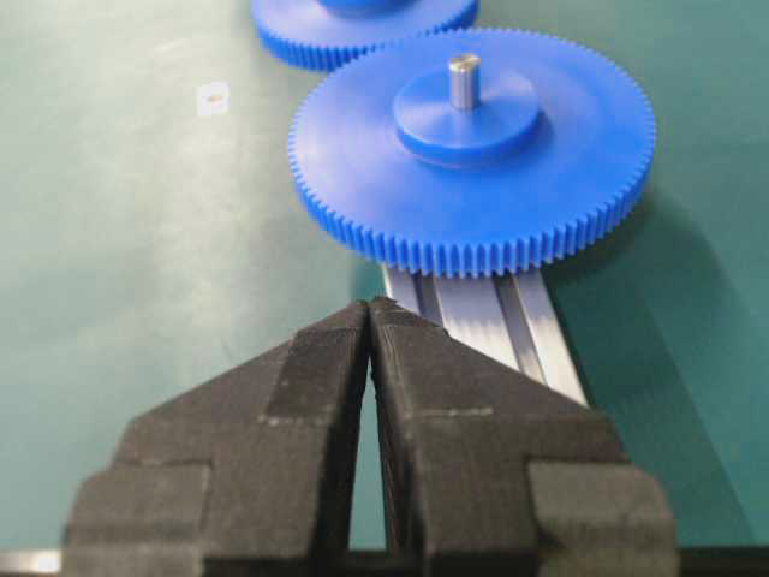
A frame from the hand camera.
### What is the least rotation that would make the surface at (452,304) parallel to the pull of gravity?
90 degrees

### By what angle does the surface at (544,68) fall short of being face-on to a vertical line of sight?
1 degree

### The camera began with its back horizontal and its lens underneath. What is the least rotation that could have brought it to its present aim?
43 degrees

